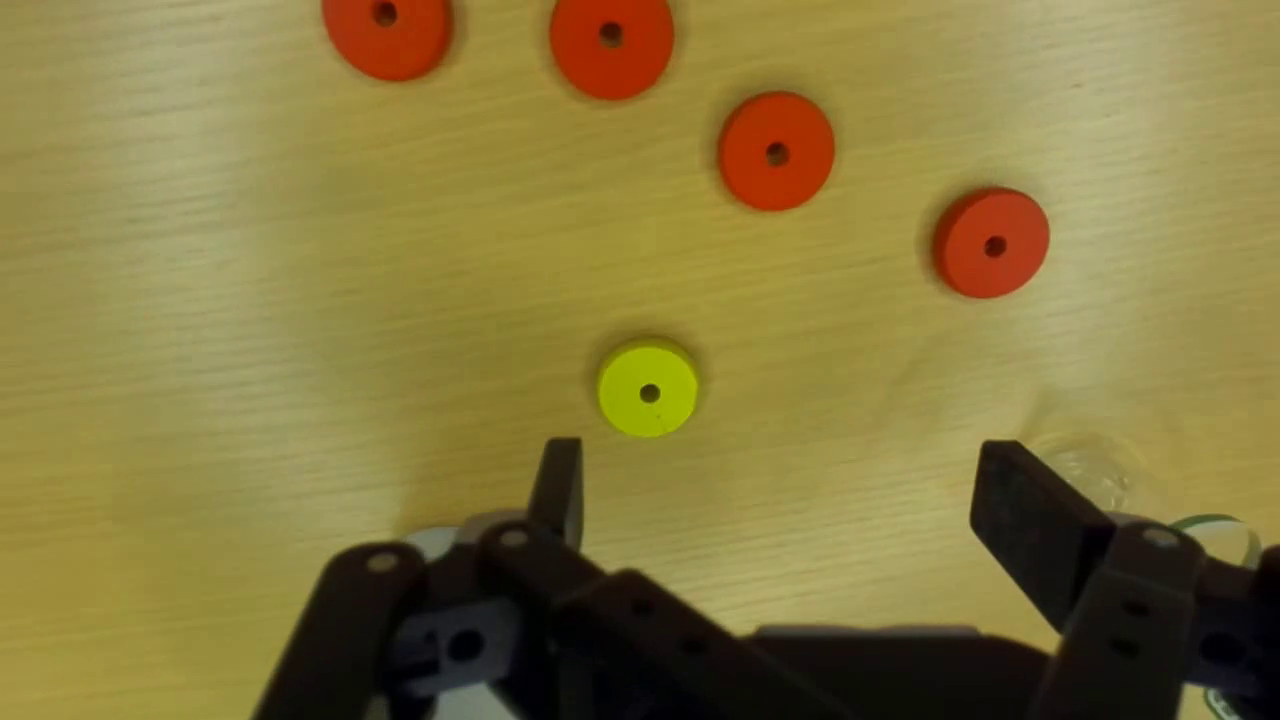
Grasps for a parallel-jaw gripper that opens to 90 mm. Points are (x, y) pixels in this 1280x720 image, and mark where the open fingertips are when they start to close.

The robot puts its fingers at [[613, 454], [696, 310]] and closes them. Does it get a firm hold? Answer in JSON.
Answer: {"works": true}

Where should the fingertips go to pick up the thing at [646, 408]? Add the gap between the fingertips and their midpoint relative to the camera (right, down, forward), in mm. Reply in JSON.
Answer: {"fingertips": [[570, 387], [723, 377]], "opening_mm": 57, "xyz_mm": [1, 7, 269]}

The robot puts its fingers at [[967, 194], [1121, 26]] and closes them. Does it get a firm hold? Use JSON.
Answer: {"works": false, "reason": "finger_hits_object"}

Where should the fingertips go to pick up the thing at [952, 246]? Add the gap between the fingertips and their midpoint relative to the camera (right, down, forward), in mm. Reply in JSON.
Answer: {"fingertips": [[938, 316], [1035, 161]], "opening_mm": 59, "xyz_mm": [117, -42, 252]}

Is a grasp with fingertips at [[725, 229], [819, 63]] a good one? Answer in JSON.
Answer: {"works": true}

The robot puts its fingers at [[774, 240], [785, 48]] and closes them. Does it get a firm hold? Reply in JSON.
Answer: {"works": true}

